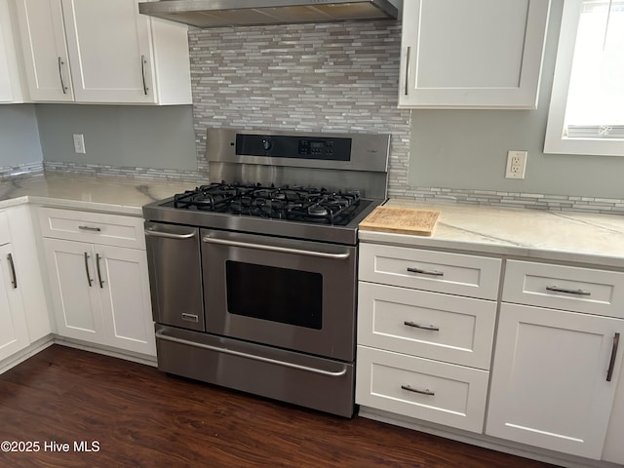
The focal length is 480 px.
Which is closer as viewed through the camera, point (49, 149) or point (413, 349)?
point (413, 349)

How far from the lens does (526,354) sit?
172 cm

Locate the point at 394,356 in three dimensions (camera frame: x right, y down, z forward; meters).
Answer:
(0.33, 0.49, 1.92)

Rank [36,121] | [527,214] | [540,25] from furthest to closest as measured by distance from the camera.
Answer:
[36,121] > [527,214] > [540,25]

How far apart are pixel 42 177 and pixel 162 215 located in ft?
4.33

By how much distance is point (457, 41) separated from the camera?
5.90 feet

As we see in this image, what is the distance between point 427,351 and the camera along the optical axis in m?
1.86

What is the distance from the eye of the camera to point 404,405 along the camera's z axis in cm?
196

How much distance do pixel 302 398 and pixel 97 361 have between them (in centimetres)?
119

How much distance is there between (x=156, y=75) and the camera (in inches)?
91.4

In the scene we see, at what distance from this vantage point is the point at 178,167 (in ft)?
9.04

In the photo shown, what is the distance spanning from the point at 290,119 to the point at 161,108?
31.8 inches

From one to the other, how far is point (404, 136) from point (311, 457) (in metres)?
1.46

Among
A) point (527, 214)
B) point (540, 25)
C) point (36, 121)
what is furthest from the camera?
point (36, 121)

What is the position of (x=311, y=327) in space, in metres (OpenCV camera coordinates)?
(0.00, 0.39, 1.99)

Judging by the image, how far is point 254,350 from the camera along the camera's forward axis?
7.00 feet

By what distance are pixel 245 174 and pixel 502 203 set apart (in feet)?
4.24

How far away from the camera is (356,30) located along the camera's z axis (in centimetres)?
218

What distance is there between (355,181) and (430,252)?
2.27 feet

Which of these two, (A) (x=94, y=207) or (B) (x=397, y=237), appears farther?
(A) (x=94, y=207)

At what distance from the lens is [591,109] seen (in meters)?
2.00

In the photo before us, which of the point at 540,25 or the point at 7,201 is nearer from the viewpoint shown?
the point at 540,25

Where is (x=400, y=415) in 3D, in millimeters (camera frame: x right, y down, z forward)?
(378, 780, 2041)
